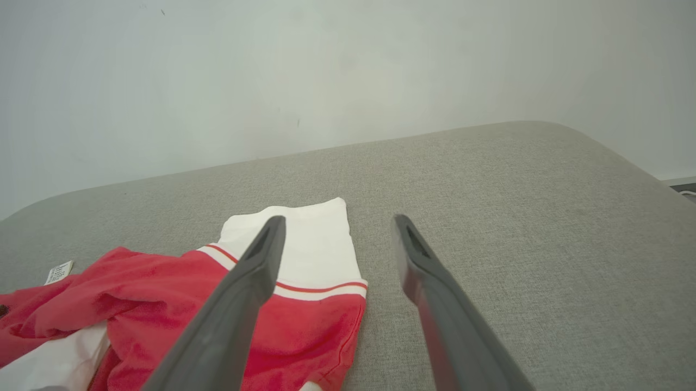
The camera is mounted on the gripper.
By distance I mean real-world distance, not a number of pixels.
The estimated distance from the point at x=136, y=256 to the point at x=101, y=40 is 52.1 cm.
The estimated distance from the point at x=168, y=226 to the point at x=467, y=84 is 54.6 cm.
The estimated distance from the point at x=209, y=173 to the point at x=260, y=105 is 19.8 cm.
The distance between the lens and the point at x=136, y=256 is 22.1 cm.
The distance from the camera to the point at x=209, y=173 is 42.6 cm.
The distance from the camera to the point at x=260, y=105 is 55.0 cm.
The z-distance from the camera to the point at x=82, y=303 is 16.4 cm.
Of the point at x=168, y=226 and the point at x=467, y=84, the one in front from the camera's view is the point at x=168, y=226.
